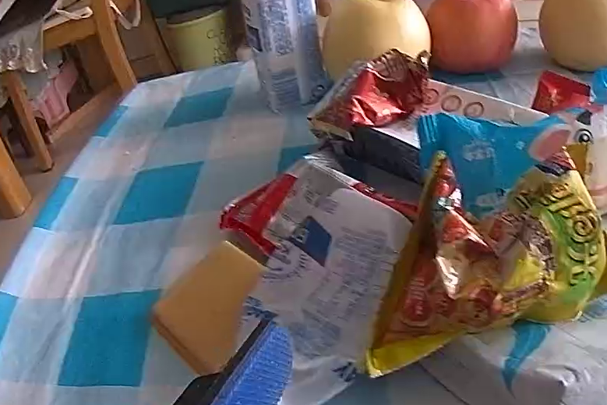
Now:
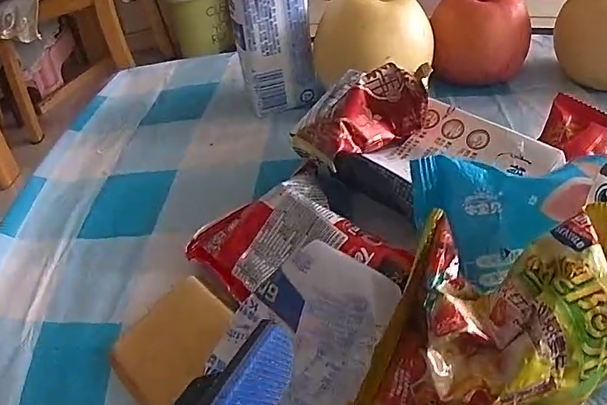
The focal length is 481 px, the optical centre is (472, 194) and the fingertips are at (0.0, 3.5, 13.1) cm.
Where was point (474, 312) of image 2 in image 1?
[475, 228]
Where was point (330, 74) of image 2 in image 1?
[338, 69]
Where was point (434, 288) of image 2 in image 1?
[440, 207]
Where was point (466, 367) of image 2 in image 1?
[470, 271]
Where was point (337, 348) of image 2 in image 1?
[360, 277]
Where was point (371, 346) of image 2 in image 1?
[389, 271]
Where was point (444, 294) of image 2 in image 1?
[449, 210]
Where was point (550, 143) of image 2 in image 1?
[537, 109]
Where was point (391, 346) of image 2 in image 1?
[407, 265]
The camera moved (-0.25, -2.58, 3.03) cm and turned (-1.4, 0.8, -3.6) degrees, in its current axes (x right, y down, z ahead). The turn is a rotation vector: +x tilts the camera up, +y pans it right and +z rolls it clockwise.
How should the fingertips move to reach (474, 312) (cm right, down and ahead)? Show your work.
In image 1: (475, 228)
Lens distortion: small
Corrected for the turn = (475, 228) rotated by (1.4, -0.8, 3.6) degrees = (467, 216)
Shift in y = 216 - 312 = -96 px
Pixels from centre = 216 - 194 = 22 px
Depth = (focal length × move down - pixels from centre × move ahead) / shift = (481 × (-2.58) - 22 × 3.03) / (-96) = (-1240.98 - 66.66) / (-96) = -1307.64 / (-96) = 13.6 cm
Right of the camera = (x - centre x) × depth / focal length = (474 - 472) × 13.6 / 481 = 0.1 cm
Down from the camera = (y - centre y) × depth / focal length = (312 - 194) × 13.6 / 481 = 3.3 cm
Offset = (right, down, depth) - fingertips = (0.1, 3.3, 13.6) - (0.0, 3.5, 13.1) = (0.1, -0.2, 0.5) cm
If I closed now, would that point be between the fingertips? maybe
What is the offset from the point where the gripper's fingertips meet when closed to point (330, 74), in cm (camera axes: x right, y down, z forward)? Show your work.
In image 1: (338, 69)
Lens distortion: small
Corrected for the turn = (338, 69) rotated by (1.4, -0.8, 3.6) degrees = (338, 47)
Shift in y = 47 - 74 = -27 px
Pixels from centre = 47 - 194 = -147 px
Depth = (focal length × move down - pixels from centre × move ahead) / shift = (481 × (-2.58) - (-147) × 3.03) / (-27) = (-1240.98 - (-445.41)) / (-27) = -795.57 / (-27) = 29.5 cm
Right of the camera ≈ -9.1 cm
Down from the camera ≈ -7.7 cm
Offset = (right, down, depth) - fingertips = (-9.1, -7.7, 29.5) - (0.0, 3.5, 13.1) = (-9.1, -11.2, 16.4) cm
If I closed now, would that point be between the fingertips? no
